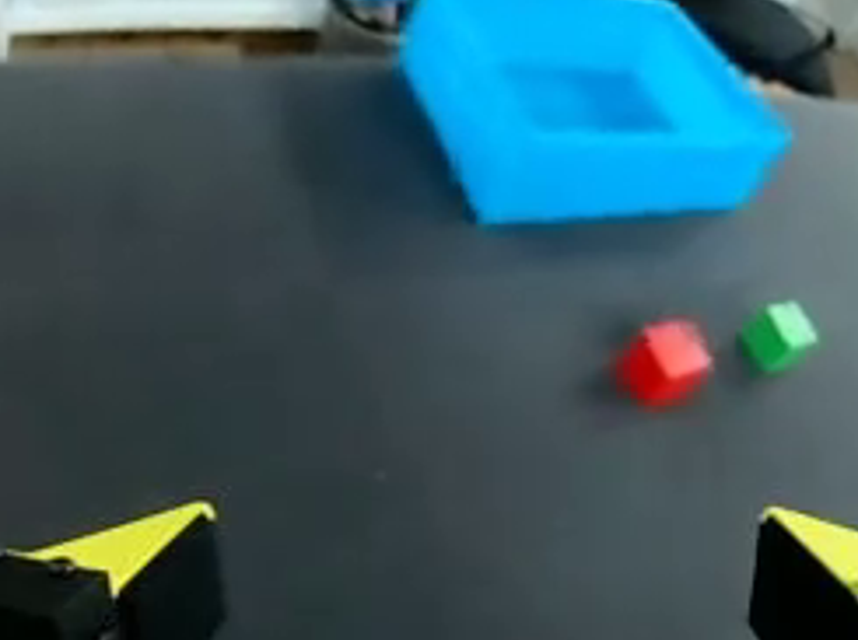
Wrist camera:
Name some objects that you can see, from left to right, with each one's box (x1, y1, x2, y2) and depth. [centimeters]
1. red cube: [616, 322, 711, 406]; 36.0 cm
2. green cube: [739, 301, 819, 374]; 40.8 cm

